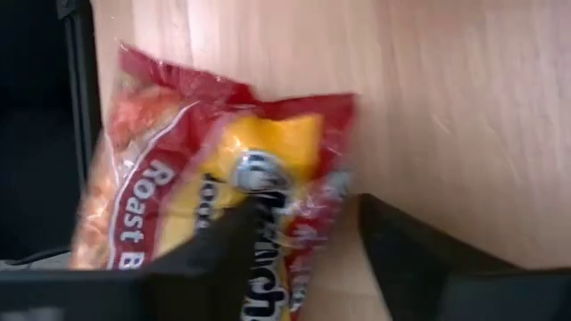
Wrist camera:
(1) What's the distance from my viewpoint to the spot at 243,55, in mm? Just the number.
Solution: 130
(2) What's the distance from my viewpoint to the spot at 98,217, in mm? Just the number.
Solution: 109
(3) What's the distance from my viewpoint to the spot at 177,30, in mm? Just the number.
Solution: 150
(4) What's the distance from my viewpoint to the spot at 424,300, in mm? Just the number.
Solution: 66
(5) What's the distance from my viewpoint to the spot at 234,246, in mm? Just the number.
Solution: 69
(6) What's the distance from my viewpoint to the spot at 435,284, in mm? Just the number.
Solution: 61
